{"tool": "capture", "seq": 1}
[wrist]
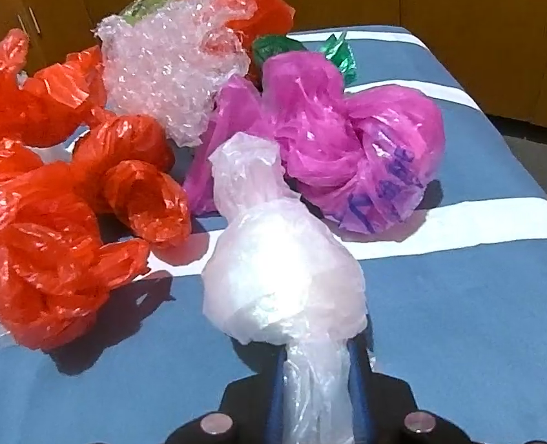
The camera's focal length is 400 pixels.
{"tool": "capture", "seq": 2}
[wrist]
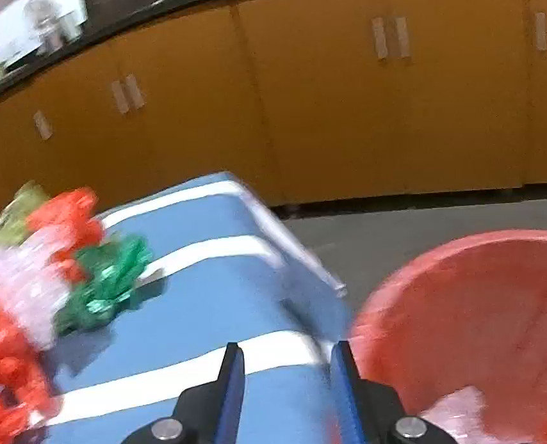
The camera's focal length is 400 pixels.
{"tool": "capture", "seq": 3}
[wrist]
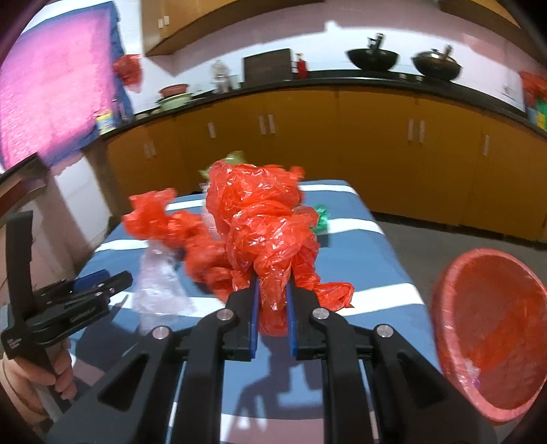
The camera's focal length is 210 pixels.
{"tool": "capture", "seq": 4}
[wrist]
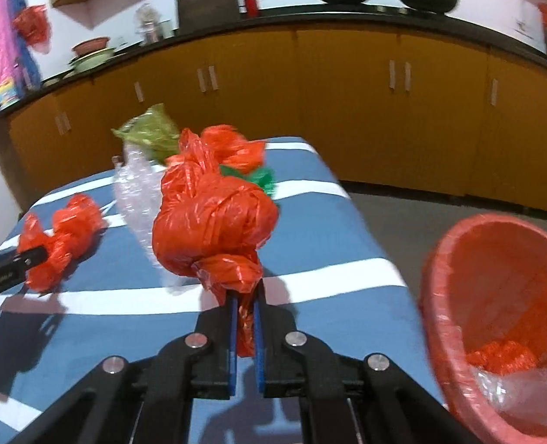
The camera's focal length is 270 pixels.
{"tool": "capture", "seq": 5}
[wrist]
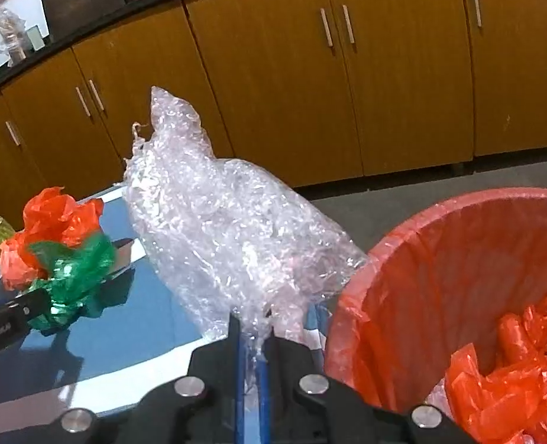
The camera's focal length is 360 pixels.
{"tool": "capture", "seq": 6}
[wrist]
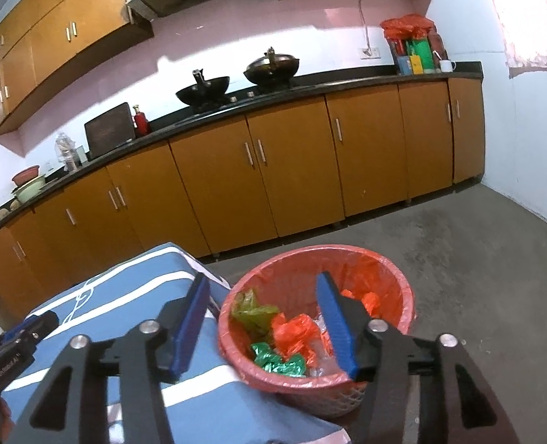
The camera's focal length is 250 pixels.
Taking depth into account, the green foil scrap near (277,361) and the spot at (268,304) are 127 millimetres apart.
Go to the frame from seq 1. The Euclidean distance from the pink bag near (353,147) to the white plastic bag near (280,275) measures 77 millimetres.
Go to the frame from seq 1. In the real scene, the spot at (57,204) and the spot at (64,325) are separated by 53 millimetres, point to point.
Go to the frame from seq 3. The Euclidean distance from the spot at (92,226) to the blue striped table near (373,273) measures 1972 millimetres.
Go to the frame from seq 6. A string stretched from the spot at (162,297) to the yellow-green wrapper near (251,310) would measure 186 millimetres.
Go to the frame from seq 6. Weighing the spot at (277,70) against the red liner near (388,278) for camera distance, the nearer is the red liner near (388,278).
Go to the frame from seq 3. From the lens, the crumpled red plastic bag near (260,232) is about 114 millimetres away.
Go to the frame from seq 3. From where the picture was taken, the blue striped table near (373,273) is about 229 millimetres away.
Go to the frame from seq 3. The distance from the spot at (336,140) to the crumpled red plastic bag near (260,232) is 994 millimetres.
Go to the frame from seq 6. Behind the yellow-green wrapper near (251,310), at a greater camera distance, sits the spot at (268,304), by 91 millimetres.
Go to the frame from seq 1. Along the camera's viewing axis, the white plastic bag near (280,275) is 116 millimetres out.
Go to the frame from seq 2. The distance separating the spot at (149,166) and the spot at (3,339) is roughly 1062 millimetres.
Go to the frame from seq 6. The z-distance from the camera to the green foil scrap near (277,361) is 333 millimetres.
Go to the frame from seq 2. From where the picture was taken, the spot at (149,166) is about 1251 millimetres away.
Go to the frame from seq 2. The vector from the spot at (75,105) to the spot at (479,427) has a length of 1352 millimetres.
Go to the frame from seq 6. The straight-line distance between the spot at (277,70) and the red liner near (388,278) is 1174 millimetres.
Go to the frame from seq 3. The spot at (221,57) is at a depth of 1410 millimetres.
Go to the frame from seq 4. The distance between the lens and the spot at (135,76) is 1049 millimetres.
